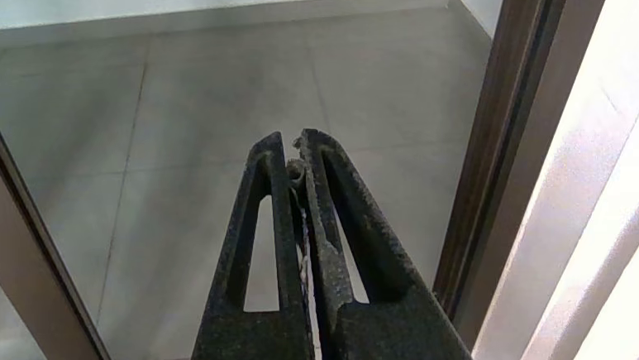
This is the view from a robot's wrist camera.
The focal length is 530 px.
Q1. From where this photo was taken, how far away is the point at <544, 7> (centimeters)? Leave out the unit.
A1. 51.6

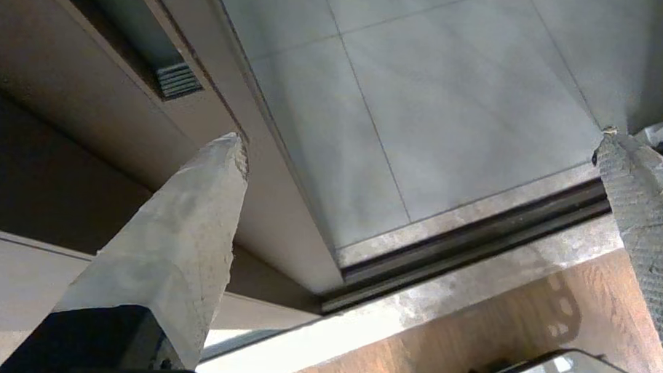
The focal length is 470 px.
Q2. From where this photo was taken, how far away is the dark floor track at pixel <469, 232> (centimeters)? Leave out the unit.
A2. 121.0

